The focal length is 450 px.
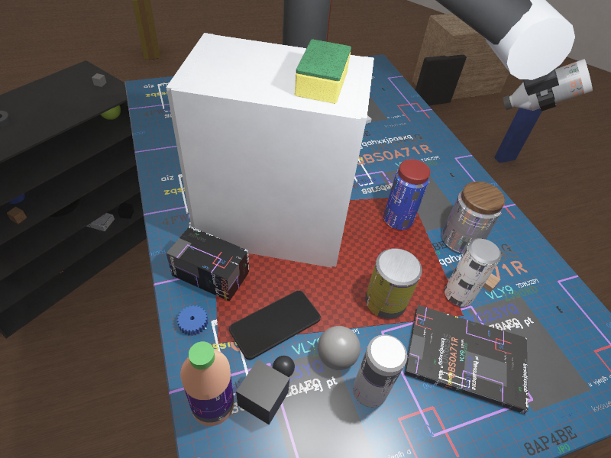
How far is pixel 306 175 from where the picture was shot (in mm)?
678

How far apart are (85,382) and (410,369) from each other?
1.28m

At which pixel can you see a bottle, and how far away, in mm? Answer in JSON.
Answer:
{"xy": [567, 88], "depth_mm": 924}

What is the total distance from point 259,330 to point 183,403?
0.16 m

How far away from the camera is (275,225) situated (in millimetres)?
774

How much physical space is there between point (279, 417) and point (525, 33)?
2.293 feet

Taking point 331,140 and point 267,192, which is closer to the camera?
point 331,140

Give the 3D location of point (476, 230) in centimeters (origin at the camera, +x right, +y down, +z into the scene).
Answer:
(31.5, 0.4, 82.4)

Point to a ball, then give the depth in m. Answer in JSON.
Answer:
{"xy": [338, 348], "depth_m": 0.662}

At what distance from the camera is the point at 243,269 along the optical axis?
30.59 inches

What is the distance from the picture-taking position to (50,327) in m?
1.66

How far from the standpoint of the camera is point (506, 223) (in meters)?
0.95

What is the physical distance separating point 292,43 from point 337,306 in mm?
477

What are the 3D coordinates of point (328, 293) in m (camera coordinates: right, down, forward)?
(0.042, 0.115, 0.798)

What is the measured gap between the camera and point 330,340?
67.0cm

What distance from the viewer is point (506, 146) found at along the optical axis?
2420 millimetres

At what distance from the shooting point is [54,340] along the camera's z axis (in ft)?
5.34

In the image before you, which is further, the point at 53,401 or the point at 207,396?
the point at 53,401

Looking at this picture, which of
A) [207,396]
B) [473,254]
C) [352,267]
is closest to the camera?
[207,396]

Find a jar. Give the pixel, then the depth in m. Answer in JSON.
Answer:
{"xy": [406, 194], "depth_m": 0.833}
